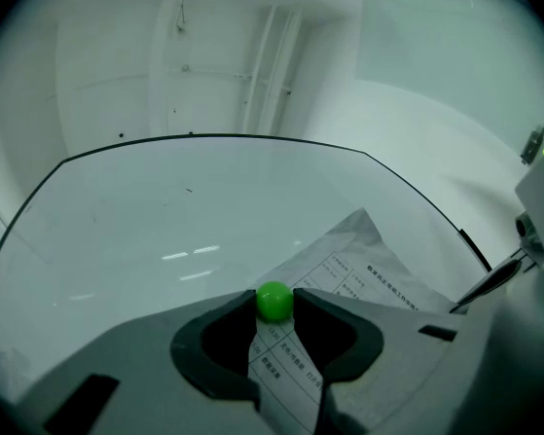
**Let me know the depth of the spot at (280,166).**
About 0.283 meters

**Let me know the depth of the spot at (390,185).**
About 0.387 meters

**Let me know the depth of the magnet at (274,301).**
About 0.102 meters

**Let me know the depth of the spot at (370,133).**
About 0.965 meters

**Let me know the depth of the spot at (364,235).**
About 0.152 meters

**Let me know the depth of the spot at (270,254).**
About 0.136 meters

